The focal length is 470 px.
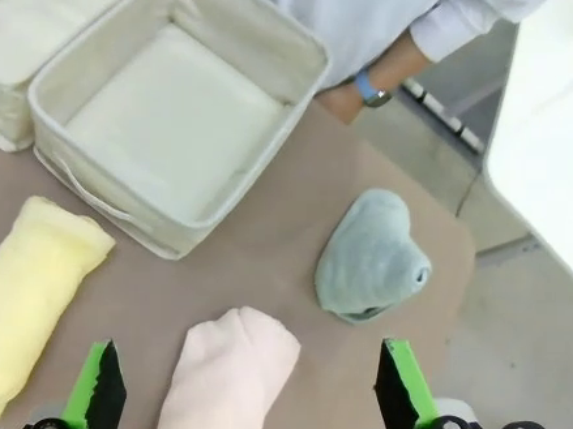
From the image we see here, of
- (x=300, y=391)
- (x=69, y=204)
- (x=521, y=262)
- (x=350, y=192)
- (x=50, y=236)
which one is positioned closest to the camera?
(x=50, y=236)

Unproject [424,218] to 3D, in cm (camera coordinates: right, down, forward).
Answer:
(20.7, 0.6, 68.8)

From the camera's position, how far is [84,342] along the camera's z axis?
17.84 inches

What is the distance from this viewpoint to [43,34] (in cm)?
52.3

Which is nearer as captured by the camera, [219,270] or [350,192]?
[219,270]

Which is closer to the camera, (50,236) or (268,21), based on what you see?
(50,236)

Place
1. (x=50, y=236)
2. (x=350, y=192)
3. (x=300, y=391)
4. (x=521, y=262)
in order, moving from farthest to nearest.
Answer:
(x=521, y=262)
(x=350, y=192)
(x=300, y=391)
(x=50, y=236)

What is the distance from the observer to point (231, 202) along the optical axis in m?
0.420

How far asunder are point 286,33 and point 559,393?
2.338m

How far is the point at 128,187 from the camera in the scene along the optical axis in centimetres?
39.1

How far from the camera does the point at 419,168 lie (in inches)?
77.62

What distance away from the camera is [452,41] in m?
0.607

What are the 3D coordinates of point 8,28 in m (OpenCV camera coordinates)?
(-0.356, -0.243, 0.505)

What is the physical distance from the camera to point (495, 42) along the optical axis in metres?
2.526

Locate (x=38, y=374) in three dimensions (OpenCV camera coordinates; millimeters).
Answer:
(-254, 168, 424)

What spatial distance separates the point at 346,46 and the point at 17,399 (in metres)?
0.609

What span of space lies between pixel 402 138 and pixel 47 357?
1.782 m

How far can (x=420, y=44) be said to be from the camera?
2.041ft

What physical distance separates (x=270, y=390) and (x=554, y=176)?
0.773 meters

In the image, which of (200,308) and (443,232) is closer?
(200,308)

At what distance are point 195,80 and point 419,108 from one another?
5.542 feet

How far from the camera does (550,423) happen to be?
76.66 inches

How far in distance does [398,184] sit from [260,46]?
0.933 ft
